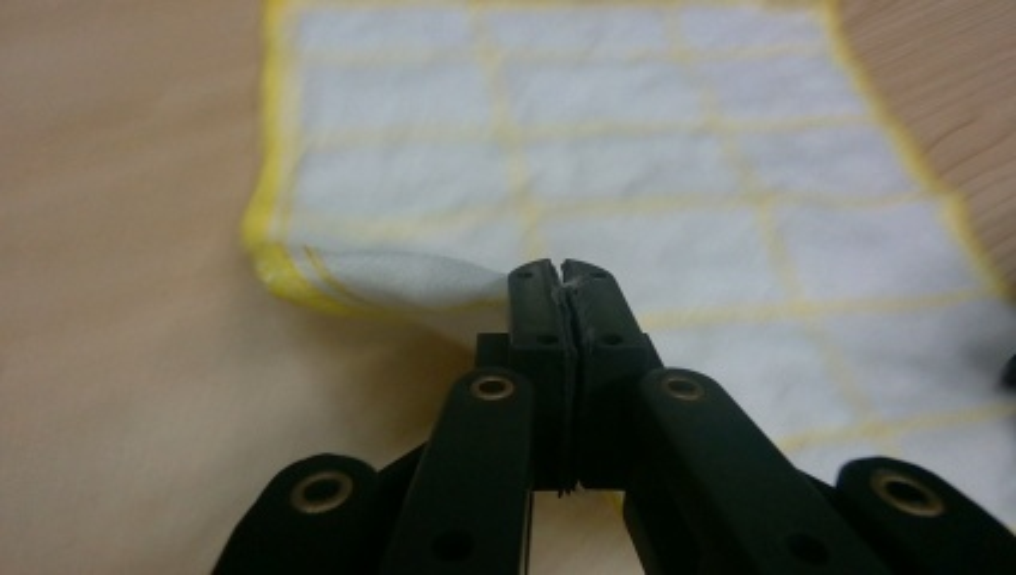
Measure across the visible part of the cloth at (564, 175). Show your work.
Real size ≈ 29.8 cm
Endpoints: (263, 100), (1000, 284)
Size in the image = √((1000 - 263)² + (284 - 100)²) = 760 px
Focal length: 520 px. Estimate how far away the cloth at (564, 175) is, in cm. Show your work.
Depth = focal length × real size / size in the image = 520 × 29.8 / 760 = 20.4 cm
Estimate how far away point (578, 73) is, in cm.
23.3
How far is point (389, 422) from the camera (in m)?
0.15
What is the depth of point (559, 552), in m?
0.14
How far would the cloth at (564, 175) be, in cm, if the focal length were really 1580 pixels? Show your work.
Depth = focal length × real size / size in the image = 1580 × 29.8 / 760 = 62.0 cm
